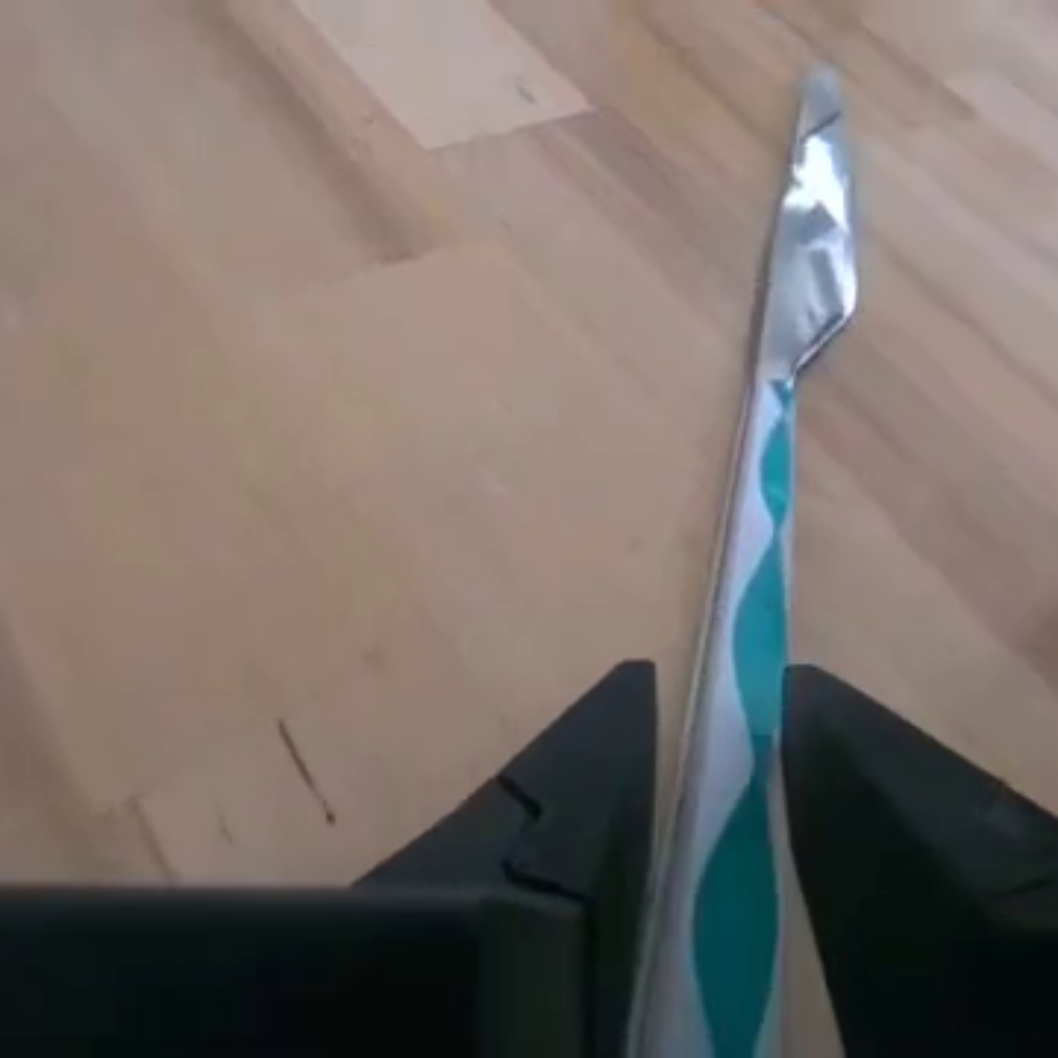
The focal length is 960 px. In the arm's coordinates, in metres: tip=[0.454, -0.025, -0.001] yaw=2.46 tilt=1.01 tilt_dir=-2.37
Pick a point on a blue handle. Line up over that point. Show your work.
Blue handle: pixel (747, 574)
Spot straight below the gripper: (728, 715)
Error right in the image ≈ 0.004 m
Error up in the image ≈ 0.022 m
Image right, in the arm's axes = (cos(yaw), sin(yaw)) = (cos(2.46), sin(2.46)) = (-0.777, 0.630)
Image up, in the arm's axes = (-sin(yaw), cos(yaw)) = (-0.630, -0.777)
Move = error right * image right + error up * image up = 0.004 * (-0.777, 0.630) + 0.022 * (-0.630, -0.777) = (-0.017, -0.015) m
Goal = tip + move = (0.454, -0.025) + (-0.017, -0.015) = (0.437, -0.040) m
Distance to move = sqrt((-0.017)^2 + (-0.015)^2) = 0.023 m
Lined up already (within 0.02 m)? 0.023 >= 0.02, so no
